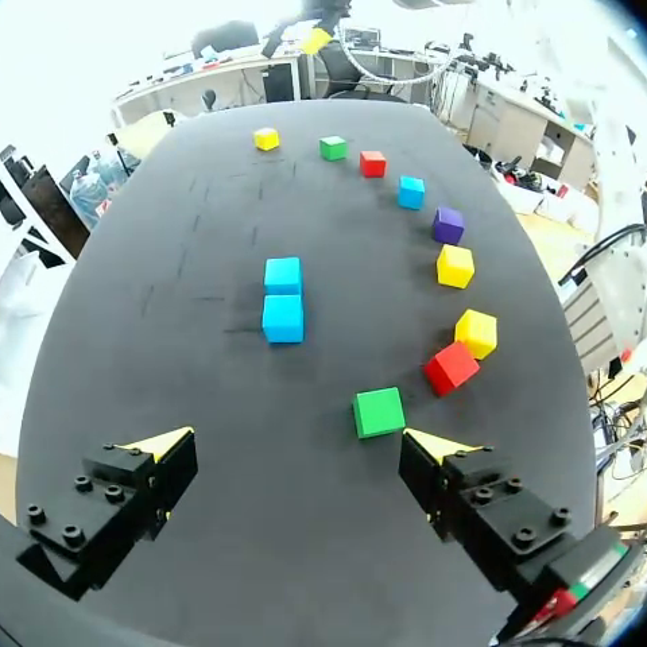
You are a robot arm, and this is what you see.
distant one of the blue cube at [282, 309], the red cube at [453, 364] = blue cube
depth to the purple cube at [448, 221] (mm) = 264
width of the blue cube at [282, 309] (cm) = 3.1
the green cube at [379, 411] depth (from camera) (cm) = 18.5
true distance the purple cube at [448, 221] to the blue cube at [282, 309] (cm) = 20.8
